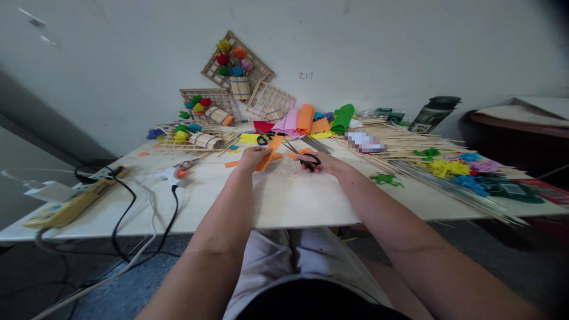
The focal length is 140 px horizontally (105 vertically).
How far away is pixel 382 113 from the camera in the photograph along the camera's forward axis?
0.708 metres

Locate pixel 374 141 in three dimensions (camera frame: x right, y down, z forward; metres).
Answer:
(0.318, -0.079, 0.468)

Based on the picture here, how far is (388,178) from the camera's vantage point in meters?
0.361

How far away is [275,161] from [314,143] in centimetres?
19.1

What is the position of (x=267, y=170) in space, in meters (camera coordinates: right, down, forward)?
(-0.036, 0.045, 0.413)

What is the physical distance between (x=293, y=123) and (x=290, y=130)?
6.3cm

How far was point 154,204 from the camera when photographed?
326 millimetres

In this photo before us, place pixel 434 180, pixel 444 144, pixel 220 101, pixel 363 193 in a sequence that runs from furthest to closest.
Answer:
pixel 220 101, pixel 444 144, pixel 434 180, pixel 363 193

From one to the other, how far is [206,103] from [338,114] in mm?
605

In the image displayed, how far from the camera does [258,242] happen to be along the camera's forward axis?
14.50 inches

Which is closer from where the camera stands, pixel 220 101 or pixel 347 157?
pixel 347 157

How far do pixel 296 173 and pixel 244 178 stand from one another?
158 mm

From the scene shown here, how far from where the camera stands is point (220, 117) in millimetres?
673

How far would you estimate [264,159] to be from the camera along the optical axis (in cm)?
37.3

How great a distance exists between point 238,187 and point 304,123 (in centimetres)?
44.7

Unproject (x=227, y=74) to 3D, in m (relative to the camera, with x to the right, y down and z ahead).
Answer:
(-0.212, -0.459, 0.568)

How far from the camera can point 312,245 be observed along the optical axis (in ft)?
1.298

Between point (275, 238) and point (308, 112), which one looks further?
point (308, 112)

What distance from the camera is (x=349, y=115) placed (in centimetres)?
62.8

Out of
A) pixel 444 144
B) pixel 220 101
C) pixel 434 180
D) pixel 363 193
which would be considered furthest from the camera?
pixel 220 101

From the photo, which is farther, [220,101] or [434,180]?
[220,101]

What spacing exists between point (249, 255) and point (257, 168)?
283 millimetres

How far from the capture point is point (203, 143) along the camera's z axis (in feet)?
1.604
